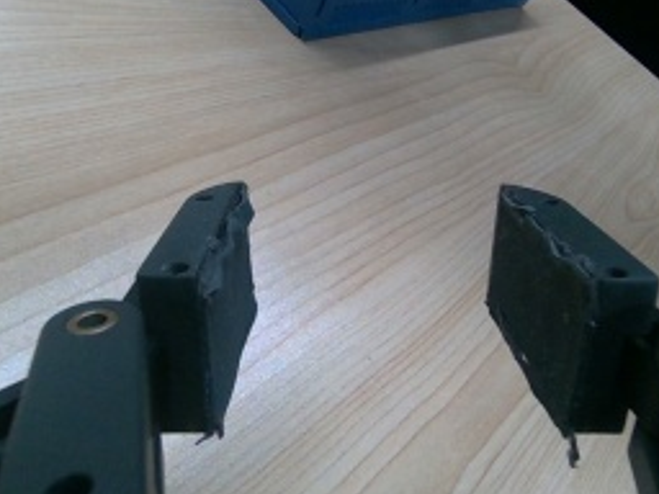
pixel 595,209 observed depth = 29.9cm
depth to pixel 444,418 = 18.3cm
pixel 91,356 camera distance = 6.8cm
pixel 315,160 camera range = 23.1cm
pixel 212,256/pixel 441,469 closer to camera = Pixel 212,256
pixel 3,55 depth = 19.8cm
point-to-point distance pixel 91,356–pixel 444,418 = 13.9cm
